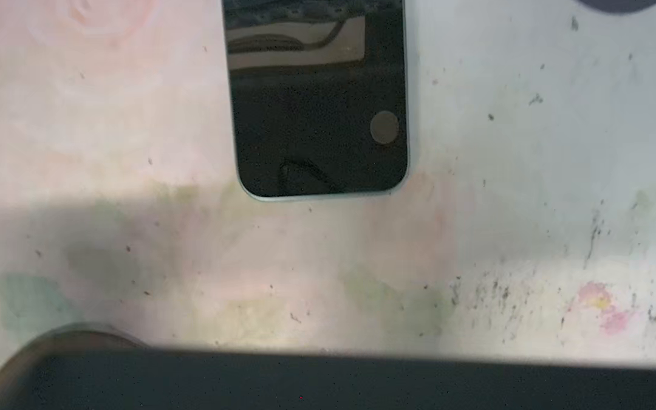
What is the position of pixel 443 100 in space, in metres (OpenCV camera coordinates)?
(0.050, -0.040, 0.178)

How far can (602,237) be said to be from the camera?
0.171 m

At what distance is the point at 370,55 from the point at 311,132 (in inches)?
1.45

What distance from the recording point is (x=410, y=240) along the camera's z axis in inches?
6.93

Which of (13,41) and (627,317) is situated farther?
(13,41)

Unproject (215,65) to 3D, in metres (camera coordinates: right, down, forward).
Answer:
(-0.045, -0.052, 0.185)

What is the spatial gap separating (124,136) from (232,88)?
2.00 inches

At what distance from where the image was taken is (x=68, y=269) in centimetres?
18.6

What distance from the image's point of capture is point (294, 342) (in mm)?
177

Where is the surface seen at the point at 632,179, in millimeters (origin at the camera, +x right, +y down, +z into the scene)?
(133, -10, 171)

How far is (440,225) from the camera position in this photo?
0.176 m

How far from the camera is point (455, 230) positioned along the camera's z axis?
6.89 inches

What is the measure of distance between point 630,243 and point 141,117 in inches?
8.53

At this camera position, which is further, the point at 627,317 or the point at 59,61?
the point at 59,61

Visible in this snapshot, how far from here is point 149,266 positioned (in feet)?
0.602

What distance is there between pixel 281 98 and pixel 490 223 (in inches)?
3.94

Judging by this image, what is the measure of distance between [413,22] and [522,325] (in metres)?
0.130

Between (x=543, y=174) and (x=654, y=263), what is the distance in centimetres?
6.4

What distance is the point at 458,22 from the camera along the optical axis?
0.179 meters

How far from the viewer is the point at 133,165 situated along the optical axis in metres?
0.186
